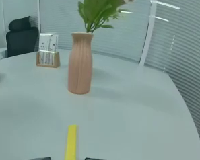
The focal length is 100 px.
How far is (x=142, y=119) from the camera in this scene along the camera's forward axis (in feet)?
0.644

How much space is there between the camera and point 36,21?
106.0 cm

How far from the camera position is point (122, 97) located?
0.863 feet

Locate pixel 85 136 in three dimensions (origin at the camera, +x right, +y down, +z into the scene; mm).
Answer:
(-17, 80, 129)

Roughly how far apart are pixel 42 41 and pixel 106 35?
559mm

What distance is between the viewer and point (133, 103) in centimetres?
24.6

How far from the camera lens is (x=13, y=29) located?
1026mm

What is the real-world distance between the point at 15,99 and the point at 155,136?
0.290 meters

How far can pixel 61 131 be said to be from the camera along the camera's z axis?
0.414 ft

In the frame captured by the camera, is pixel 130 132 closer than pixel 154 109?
Yes

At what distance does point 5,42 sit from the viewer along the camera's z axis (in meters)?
1.507

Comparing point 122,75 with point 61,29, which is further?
point 61,29

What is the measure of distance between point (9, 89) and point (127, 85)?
35.3 centimetres

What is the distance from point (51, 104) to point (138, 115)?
180mm

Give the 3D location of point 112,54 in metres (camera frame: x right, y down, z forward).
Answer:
(0.100, -0.208, 0.869)

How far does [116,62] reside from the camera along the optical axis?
691 mm

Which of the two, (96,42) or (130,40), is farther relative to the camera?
(96,42)
